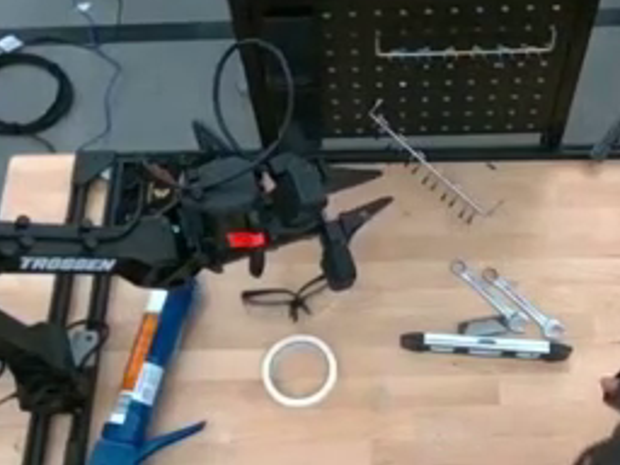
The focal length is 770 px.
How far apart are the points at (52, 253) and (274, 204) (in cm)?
22.6
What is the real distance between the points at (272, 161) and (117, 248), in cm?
17.8
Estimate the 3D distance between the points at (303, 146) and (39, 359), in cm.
39.0
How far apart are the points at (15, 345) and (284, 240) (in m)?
0.32
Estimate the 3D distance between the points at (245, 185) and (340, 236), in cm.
13.0
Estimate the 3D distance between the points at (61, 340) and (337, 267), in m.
0.37
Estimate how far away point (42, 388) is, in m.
0.91
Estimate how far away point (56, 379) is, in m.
0.92
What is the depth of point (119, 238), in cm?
77.8
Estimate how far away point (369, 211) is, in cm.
86.4
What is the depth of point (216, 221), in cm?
76.4
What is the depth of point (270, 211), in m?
0.83
